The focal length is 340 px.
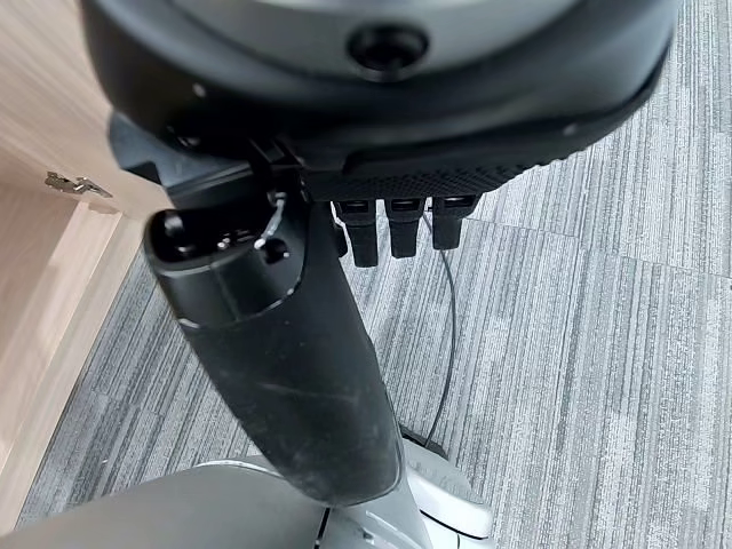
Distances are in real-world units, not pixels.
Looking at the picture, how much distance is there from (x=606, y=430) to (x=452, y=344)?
244mm

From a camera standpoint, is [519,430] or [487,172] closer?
[487,172]

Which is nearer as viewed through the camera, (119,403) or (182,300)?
(182,300)

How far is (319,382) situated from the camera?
8.2cm

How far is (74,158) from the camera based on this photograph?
0.422 meters

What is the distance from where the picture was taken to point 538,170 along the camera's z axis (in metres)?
0.600

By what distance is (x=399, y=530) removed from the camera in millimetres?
183

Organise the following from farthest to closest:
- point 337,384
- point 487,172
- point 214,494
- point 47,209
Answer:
point 47,209 > point 214,494 > point 337,384 > point 487,172

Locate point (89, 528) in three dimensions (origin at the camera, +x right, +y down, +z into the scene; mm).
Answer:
(-78, 70, 97)

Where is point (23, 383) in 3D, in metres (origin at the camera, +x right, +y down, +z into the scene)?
(-0.529, 0.154, 0.530)

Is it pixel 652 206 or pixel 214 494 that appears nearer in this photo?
pixel 214 494

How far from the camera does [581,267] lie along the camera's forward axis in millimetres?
549

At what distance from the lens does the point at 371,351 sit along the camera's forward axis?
0.318 feet

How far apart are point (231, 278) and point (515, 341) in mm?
540

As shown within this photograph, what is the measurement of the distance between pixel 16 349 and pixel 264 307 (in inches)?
28.52

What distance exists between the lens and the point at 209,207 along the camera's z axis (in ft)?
0.210

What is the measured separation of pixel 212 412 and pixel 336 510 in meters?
0.447

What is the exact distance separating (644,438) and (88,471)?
0.836 m

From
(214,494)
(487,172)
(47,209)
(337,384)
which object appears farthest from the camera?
(47,209)

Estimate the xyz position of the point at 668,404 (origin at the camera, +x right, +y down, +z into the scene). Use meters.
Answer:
(0.428, 0.169, 0.483)

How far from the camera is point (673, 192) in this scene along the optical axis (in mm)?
559

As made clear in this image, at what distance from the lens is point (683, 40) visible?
2.064 ft

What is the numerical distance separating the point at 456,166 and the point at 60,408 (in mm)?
772
